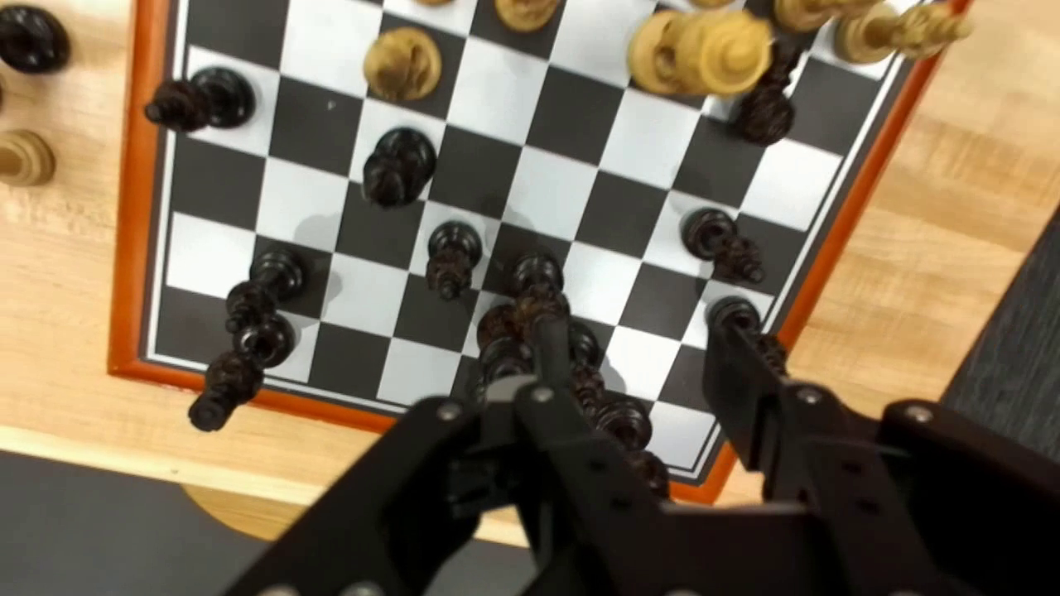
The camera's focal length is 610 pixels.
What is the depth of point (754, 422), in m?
0.135
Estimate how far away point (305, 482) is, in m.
0.394
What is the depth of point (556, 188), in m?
0.311
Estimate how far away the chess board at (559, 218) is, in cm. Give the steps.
Actual span ≈ 37.2 cm
Edge pixels: (128, 125), (826, 276)
Span in the image = sqrt((826 - 128)^2 + (276 - 125)^2) = 714 px
Distance from the camera = focal length * actual span / span in the image = 610 * 37.2 / 714 = 31.8 cm
